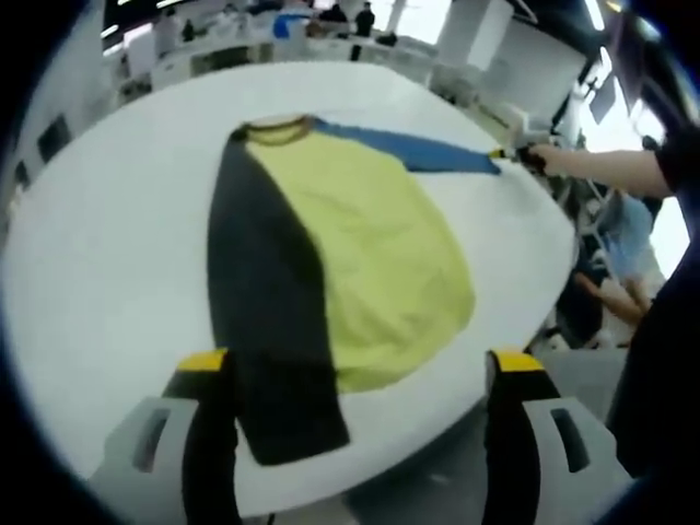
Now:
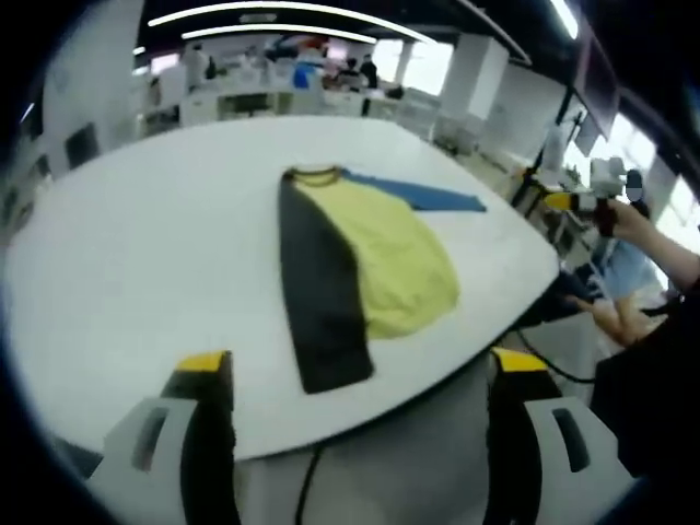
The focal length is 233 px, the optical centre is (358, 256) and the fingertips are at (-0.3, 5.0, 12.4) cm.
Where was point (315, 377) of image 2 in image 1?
[267, 445]
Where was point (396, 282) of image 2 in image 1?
[382, 296]
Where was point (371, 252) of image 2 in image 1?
[346, 241]
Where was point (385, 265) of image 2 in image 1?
[367, 265]
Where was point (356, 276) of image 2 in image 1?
[322, 293]
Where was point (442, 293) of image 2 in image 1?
[450, 308]
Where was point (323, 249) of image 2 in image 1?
[272, 247]
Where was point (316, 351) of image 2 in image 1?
[265, 411]
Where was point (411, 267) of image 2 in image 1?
[406, 263]
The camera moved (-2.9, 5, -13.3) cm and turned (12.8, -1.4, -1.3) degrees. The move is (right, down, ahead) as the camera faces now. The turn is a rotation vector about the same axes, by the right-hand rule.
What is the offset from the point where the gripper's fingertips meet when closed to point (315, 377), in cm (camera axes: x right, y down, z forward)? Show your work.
In image 1: (267, 445)
Lens distortion: too large to triangulate
Depth by eye: about 23.3 cm
Right of the camera: about -4.8 cm
Down from the camera: about 13.6 cm
Offset = (right, down, depth) - fingertips = (-4.8, 13.6, 23.3) - (-0.3, 5.0, 12.4) = (-4.5, 8.6, 10.9) cm
Between the fingers? no
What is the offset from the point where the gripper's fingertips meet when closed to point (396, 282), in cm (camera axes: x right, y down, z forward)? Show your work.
In image 1: (382, 296)
Lens distortion: small
With the camera's turn undone = (382, 296) rotated by (-12.8, 1.4, 1.3) degrees = (388, 354)
Shift in y = 354 - 282 = 72 px
Pixels from centre = 354 - 256 = 98 px
Depth = (focal length * move down - pixels from centre * move ahead) / shift = (233 * 5 - 98 * (-13.3)) / 72 = (1165 - (-1303.4)) / 72 = 2468.4 / 72 = 34.3 cm
Right of the camera = (x - centre x) * depth / focal length = (396 - 358) * 34.3 / 233 = 5.6 cm
Down from the camera = (y - centre y) * depth / focal length = (282 - 256) * 34.3 / 233 = 3.8 cm
Offset = (right, down, depth) - fingertips = (5.6, 3.8, 34.3) - (-0.3, 5.0, 12.4) = (5.9, -1.2, 21.9) cm
Between the fingers? no
